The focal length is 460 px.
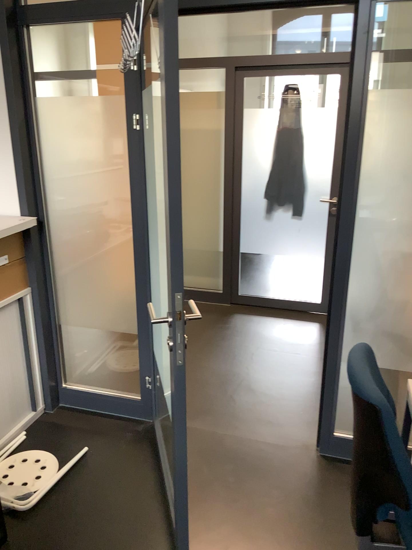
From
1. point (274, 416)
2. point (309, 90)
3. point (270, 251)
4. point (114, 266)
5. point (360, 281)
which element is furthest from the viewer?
point (270, 251)

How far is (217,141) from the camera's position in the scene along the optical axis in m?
4.05

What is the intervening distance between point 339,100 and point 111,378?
2.18 m

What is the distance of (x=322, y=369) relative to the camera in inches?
89.2

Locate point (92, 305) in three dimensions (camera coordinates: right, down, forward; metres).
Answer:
(-0.63, 0.20, 2.55)

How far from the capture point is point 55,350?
2.65 m

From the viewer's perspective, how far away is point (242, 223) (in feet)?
13.4

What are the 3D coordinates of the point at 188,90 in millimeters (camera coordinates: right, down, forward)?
(-144, -1581, 4043)

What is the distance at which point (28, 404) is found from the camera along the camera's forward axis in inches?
101

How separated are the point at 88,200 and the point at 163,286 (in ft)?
1.95

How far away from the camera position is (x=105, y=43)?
384 cm

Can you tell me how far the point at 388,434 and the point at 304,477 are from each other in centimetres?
110

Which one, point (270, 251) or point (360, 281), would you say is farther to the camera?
point (270, 251)

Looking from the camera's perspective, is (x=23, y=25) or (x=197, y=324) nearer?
(x=23, y=25)

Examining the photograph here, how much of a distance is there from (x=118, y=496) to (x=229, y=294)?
245 centimetres

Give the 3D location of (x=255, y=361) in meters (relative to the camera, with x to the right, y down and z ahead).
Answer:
(0.36, 0.66, 3.27)

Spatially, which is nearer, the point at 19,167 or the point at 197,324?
the point at 19,167

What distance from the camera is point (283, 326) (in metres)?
3.84

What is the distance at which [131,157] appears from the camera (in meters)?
2.23

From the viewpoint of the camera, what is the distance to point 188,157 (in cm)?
414

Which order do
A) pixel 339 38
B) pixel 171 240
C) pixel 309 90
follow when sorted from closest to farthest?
pixel 171 240, pixel 339 38, pixel 309 90

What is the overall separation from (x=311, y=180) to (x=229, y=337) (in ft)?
4.84

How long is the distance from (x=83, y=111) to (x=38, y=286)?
0.95 meters
